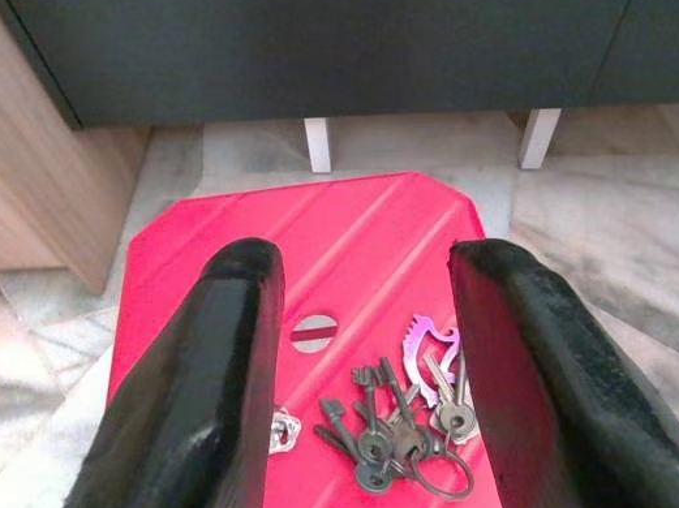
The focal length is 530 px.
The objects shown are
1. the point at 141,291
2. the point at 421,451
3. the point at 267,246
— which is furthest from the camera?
the point at 141,291

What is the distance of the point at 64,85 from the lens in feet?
2.44

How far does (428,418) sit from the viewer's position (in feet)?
0.97

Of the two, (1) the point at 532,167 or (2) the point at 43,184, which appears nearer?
(2) the point at 43,184

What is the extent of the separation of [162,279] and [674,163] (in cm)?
100.3

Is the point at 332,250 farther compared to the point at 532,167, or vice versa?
the point at 532,167

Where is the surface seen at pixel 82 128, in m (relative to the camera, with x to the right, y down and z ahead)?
(-0.390, -0.192, 0.807)

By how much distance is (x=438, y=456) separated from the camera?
0.938ft

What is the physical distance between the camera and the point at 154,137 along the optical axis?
1.13 meters

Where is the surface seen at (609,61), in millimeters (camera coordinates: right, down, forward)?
(374, -266, 715)

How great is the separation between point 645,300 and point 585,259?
110mm

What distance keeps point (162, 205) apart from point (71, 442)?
17.66 inches

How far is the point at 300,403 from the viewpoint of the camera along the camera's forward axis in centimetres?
31.2

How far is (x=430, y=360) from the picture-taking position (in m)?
0.31

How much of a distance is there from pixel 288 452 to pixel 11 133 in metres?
0.61

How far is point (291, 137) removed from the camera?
1.11m

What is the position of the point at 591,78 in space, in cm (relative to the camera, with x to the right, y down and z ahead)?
(35.9, -25.0, 73.7)

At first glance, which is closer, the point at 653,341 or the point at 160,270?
the point at 160,270

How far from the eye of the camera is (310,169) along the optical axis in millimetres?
1050

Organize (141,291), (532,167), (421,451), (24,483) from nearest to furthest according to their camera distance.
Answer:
(421,451) < (141,291) < (24,483) < (532,167)

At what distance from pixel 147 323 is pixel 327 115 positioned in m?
0.52

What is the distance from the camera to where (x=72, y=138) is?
81.3cm

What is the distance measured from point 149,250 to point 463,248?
33.9 cm
